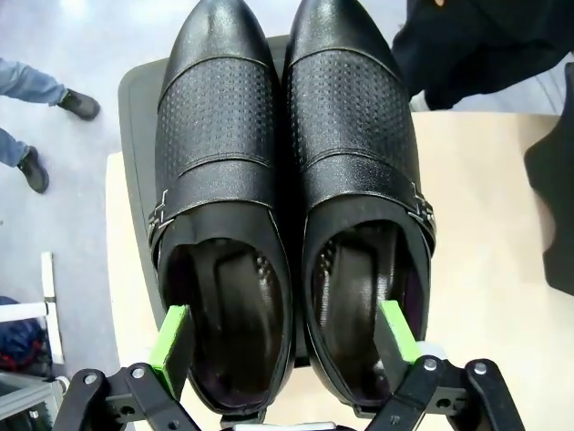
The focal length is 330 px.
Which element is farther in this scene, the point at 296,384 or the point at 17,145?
the point at 17,145

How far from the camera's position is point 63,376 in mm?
1101

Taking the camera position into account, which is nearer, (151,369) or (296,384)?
(151,369)

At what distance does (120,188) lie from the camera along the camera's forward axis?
344mm

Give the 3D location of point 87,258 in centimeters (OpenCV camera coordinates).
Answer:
(-83.6, 17.6, 120.0)

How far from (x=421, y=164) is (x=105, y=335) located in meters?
1.332

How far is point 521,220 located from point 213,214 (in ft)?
1.167

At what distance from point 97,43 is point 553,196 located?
1848 mm

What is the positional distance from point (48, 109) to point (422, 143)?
1.735m

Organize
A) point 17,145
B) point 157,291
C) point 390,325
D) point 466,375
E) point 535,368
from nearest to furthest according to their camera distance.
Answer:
point 466,375 → point 390,325 → point 157,291 → point 535,368 → point 17,145

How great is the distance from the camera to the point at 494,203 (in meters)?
0.325

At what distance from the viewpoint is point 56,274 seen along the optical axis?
118.9 cm

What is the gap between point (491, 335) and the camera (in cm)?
30.1

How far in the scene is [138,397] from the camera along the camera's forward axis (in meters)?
0.079

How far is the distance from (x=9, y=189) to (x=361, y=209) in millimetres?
1837

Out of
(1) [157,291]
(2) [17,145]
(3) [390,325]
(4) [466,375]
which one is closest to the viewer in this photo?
(4) [466,375]

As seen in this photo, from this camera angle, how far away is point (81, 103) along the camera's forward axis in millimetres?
1215

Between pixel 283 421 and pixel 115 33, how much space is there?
175.4 centimetres

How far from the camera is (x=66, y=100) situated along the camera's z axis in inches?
45.80

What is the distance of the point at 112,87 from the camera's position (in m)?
1.288

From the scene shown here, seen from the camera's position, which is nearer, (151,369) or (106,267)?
(151,369)

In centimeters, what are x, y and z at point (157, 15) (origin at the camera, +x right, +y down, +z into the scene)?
(-63.7, -98.8, 132.9)

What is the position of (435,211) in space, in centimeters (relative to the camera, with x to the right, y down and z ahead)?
(15.7, -0.4, 32.6)
